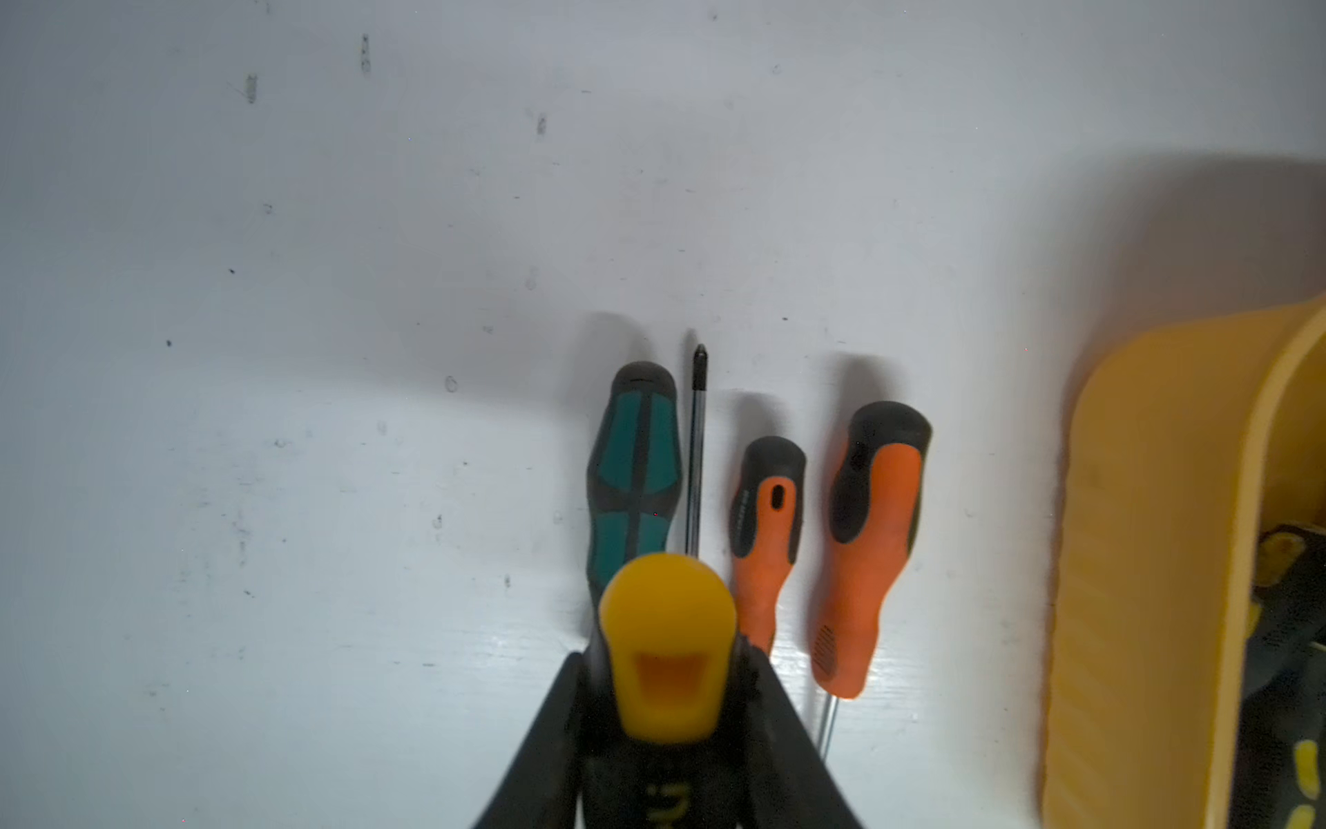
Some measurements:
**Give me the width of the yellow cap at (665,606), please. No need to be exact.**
Somewhere near 2 centimetres.

